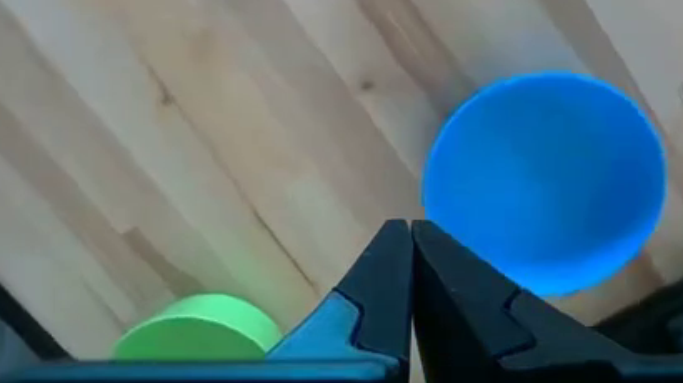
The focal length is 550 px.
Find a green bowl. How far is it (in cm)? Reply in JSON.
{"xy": [210, 328], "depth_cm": 31.4}
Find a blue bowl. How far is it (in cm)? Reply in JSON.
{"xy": [547, 170], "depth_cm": 30.5}
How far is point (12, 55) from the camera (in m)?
0.319
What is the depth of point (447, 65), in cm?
30.0
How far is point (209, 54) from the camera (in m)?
0.309
